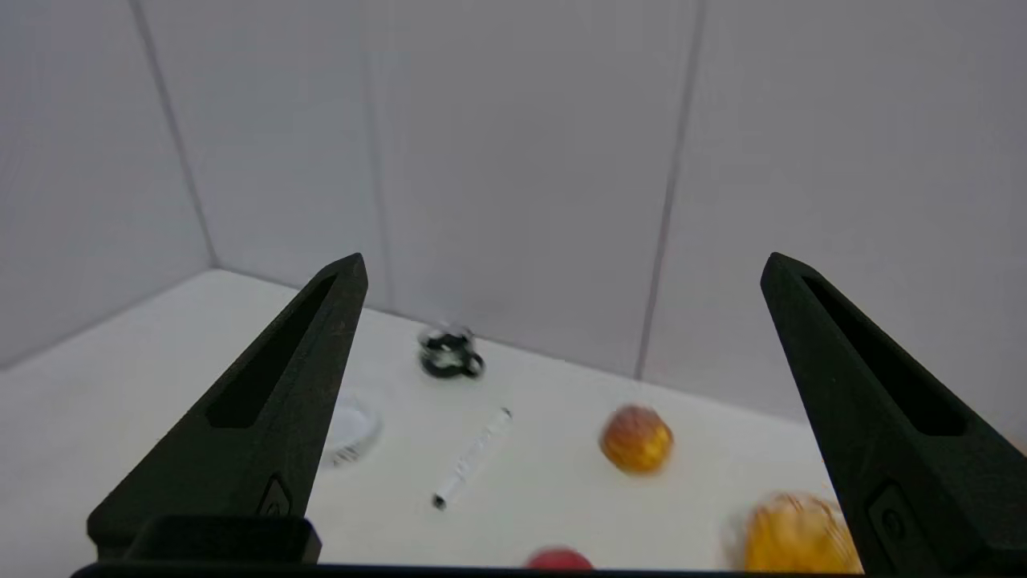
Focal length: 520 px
**Question:** Any idea how wide the cup is?
a) 3.0 cm
b) 7.8 cm
c) 4.8 cm
d) 1.9 cm
**Answer:** b

**Question:** Any idea how wide the pastry is?
a) 7.6 cm
b) 3.9 cm
**Answer:** a

**Question:** Compute the depth of the pastry in camera coordinates.
a) 56.5 cm
b) 123.3 cm
**Answer:** a

**Question:** Tell which is farther away: the basket or the pen.
a) the pen
b) the basket
**Answer:** a

